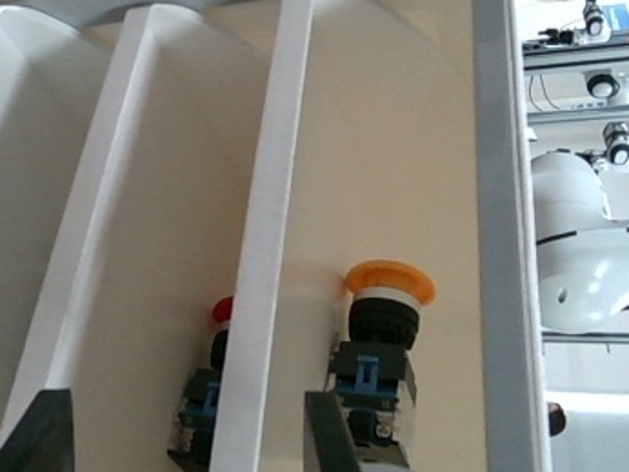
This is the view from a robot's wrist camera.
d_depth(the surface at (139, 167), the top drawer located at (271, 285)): 55 mm.
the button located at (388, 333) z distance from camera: 293 mm.
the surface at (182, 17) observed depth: 270 mm.
